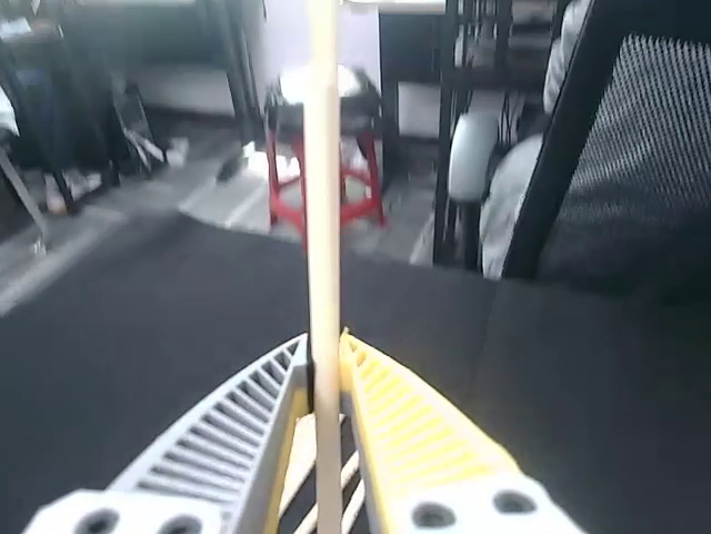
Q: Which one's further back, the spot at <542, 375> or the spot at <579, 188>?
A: the spot at <579, 188>
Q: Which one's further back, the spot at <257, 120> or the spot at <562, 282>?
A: the spot at <257, 120>
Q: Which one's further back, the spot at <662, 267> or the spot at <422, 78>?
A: the spot at <422, 78>
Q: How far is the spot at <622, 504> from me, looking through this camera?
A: about 0.284 m
